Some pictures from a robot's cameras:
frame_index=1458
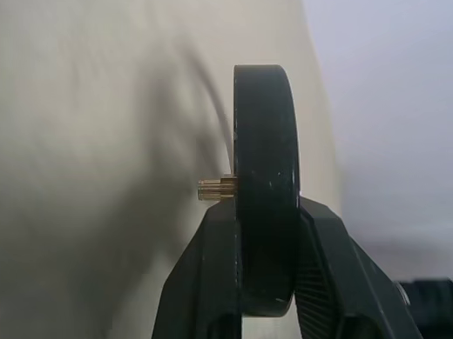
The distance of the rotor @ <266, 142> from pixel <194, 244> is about 2.9 cm.
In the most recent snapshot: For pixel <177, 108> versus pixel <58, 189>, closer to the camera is pixel <58, 189>.
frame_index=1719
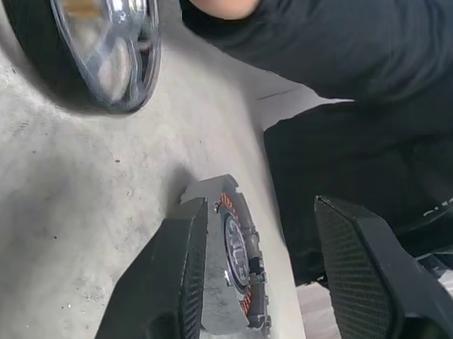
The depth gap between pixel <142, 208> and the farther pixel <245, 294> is 3.8 cm.
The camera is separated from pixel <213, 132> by 31.5 cm.
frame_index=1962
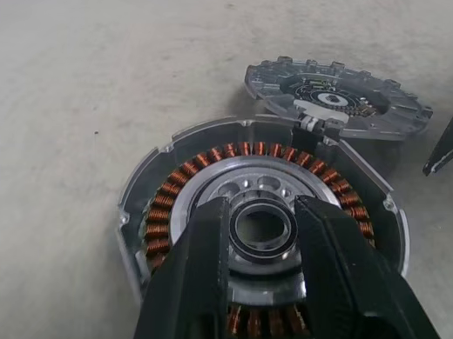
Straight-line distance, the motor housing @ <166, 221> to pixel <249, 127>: 5.1 cm.
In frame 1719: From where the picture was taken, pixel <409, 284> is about 6.4 cm away.
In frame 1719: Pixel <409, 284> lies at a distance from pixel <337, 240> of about 2.6 cm.
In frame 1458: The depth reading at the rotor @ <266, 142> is 8.3 cm.
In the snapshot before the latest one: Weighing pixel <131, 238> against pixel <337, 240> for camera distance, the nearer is pixel <337, 240>.
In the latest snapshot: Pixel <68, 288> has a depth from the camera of 12.0 cm.
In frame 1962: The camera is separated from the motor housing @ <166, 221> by 11.9 cm.
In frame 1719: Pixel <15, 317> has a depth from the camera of 8.4 cm.
